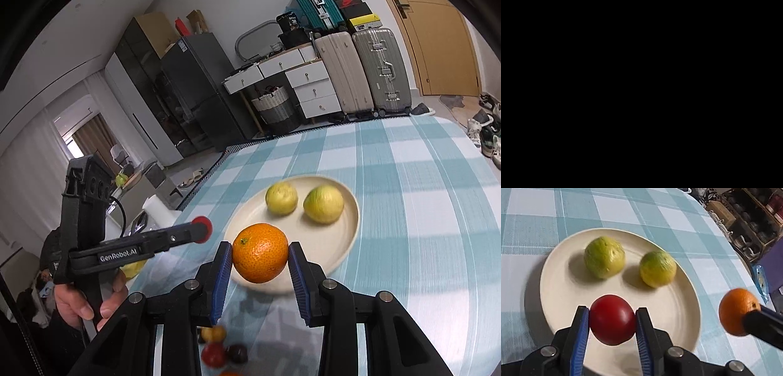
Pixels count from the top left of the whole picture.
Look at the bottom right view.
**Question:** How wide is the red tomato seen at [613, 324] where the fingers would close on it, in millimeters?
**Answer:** A gripper closing on the red tomato seen at [613, 324] needs an opening of about 28 millimeters.

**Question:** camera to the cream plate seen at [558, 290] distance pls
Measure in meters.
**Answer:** The cream plate seen at [558, 290] appears at a camera distance of 0.213 meters.

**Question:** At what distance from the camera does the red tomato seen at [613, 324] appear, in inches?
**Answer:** The distance from the camera to the red tomato seen at [613, 324] is 4.4 inches.

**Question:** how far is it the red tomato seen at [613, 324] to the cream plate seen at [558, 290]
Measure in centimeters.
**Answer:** A straight line from the red tomato seen at [613, 324] to the cream plate seen at [558, 290] would be 11.7 centimeters long.

